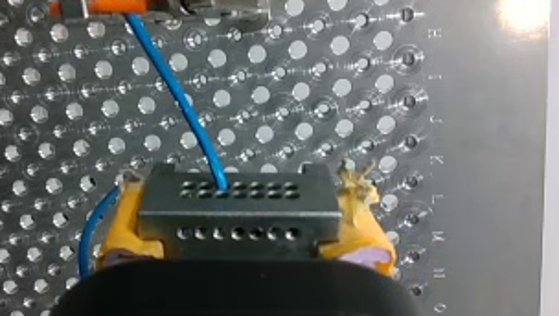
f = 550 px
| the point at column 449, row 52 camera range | 29.3 centimetres |
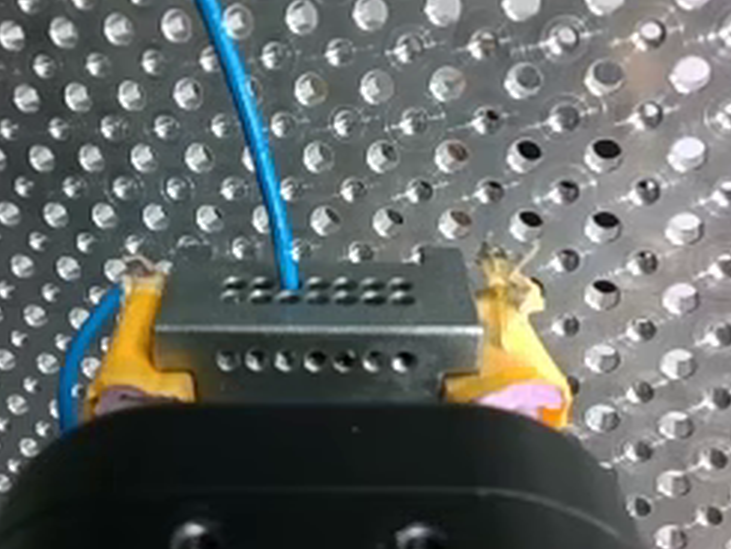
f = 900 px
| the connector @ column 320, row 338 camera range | 12.1 centimetres |
